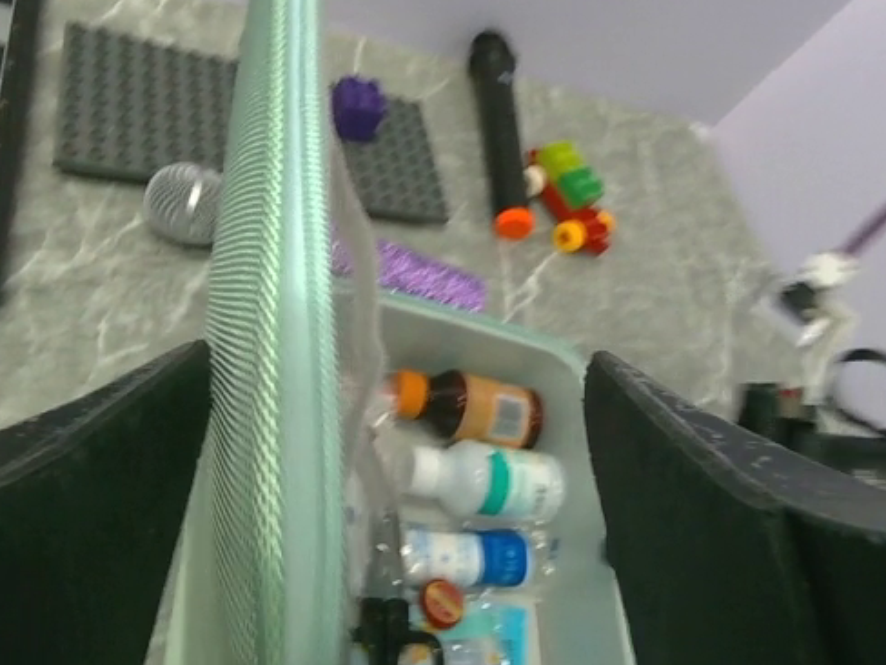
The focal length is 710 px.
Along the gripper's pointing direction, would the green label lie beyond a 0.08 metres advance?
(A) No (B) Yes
B

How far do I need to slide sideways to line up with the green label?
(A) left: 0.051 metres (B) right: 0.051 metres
B

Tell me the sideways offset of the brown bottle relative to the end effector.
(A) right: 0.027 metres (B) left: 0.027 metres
A

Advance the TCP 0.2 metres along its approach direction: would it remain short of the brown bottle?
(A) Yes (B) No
B

